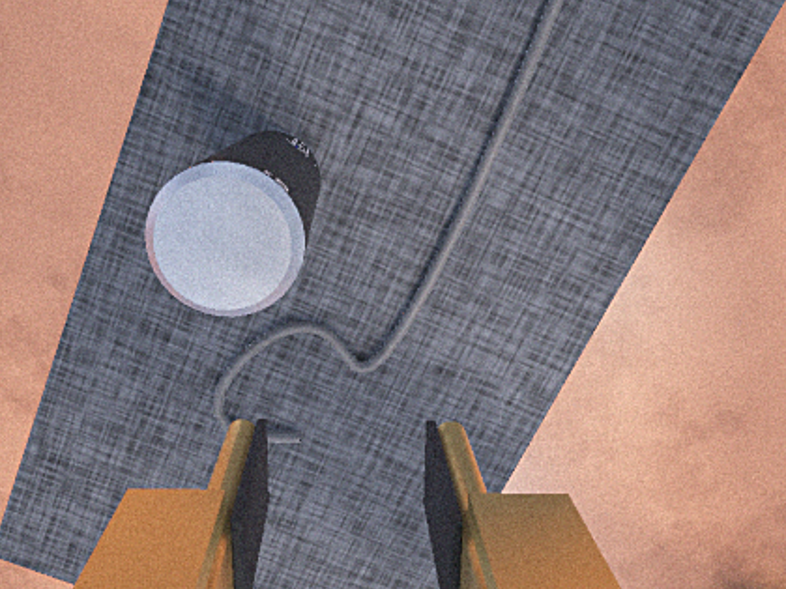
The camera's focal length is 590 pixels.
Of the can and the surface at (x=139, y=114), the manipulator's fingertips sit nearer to the can.
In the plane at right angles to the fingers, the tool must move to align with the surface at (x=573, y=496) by 142 mm right and 164 mm down.
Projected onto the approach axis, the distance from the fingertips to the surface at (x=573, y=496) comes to 208 mm.
